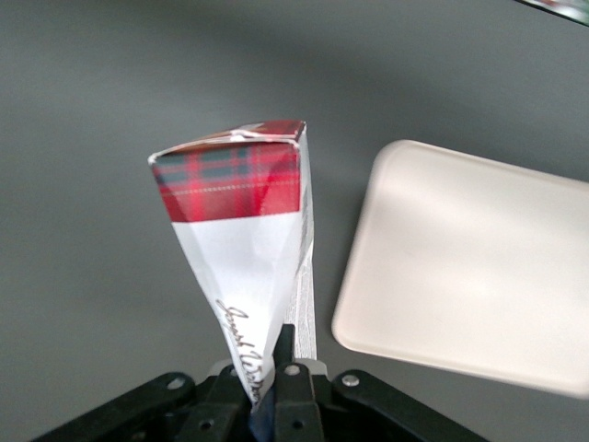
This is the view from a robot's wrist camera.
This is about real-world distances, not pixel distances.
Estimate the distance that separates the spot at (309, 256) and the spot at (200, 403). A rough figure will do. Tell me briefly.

That's roughly 33 centimetres.

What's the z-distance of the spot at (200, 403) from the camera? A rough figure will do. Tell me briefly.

The spot at (200, 403) sits about 10 centimetres away.

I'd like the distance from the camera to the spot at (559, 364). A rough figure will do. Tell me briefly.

About 47 centimetres from the camera.

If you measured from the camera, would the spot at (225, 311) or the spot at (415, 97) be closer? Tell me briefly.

Pretty sure it's the spot at (225, 311).

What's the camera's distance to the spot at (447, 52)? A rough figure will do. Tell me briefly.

Roughly 39 centimetres.

